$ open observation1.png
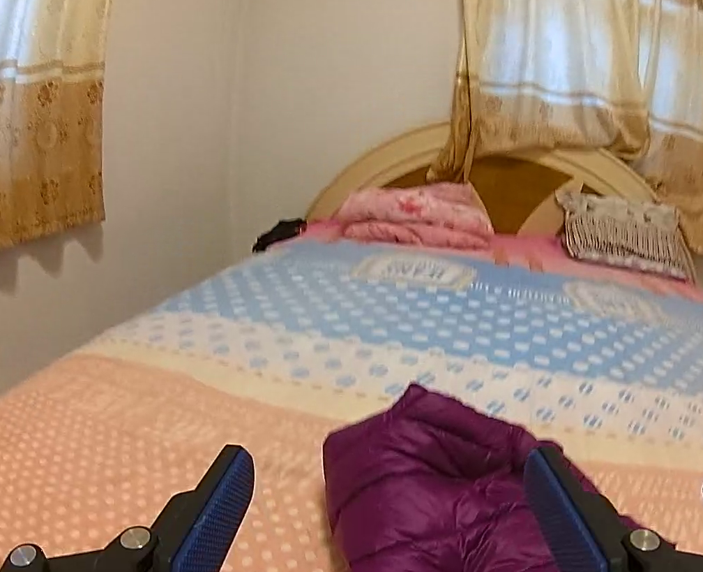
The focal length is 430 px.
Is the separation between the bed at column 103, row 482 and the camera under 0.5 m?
yes
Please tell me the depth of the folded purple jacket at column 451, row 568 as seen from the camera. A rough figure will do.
0.2 m from the camera.
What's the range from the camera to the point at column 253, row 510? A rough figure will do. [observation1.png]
That's 0.4 m.
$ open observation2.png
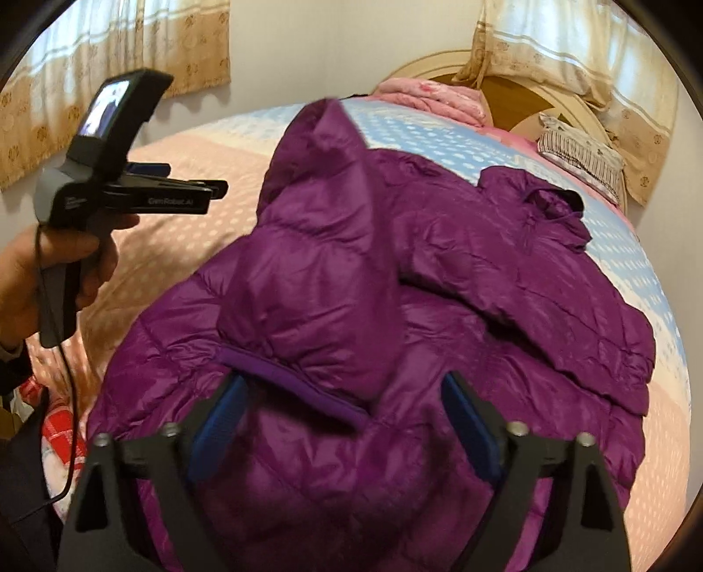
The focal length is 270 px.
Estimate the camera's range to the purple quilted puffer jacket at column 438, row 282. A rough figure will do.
Estimated at 0.2 m.
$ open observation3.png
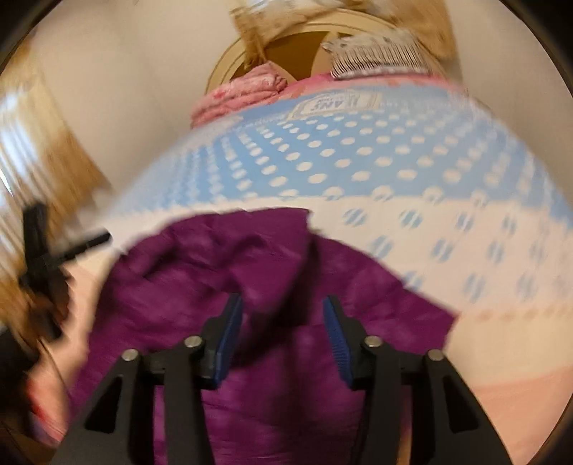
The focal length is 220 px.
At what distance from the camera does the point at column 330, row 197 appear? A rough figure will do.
The camera is 0.3 m from the point at column 330, row 197.
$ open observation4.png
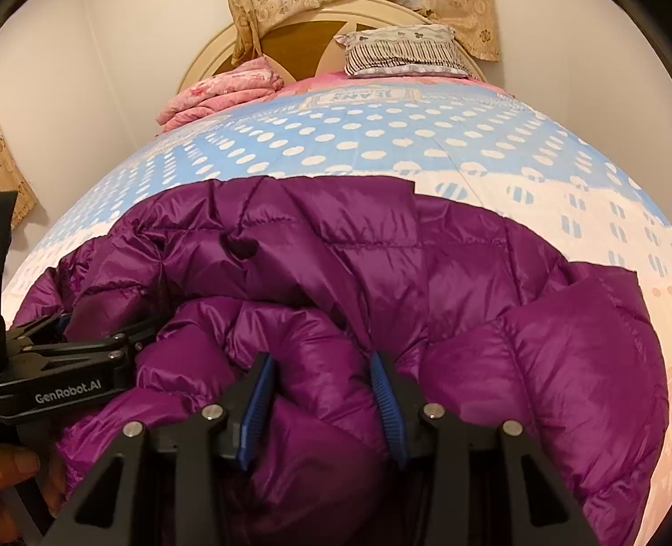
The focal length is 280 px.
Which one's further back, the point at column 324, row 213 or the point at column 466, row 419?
It would be the point at column 324, row 213.
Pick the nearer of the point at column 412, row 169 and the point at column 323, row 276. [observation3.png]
The point at column 323, row 276 sits closer.
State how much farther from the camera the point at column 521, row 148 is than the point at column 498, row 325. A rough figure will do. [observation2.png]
The point at column 521, row 148 is 0.7 m farther back.
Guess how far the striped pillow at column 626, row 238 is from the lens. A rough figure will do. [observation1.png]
Somewhere near 1.4 m.
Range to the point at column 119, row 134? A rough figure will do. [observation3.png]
It's 1.4 m away.
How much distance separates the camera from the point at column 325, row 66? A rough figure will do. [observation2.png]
Roughly 1.6 m from the viewpoint.
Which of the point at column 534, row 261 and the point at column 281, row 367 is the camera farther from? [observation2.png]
The point at column 534, row 261 sits farther back.
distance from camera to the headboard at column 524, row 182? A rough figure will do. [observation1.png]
I'd estimate 1.7 m.
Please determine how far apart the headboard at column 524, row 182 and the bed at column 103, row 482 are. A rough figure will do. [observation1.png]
Approximately 1.8 m.
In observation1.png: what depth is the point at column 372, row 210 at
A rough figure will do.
I'd estimate 1.5 m.
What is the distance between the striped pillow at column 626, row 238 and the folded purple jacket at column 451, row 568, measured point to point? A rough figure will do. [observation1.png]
Around 1.6 m.
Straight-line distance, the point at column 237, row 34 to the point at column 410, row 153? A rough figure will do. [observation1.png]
Around 1.2 m.
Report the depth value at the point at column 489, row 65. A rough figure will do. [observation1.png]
Maybe 1.7 m.
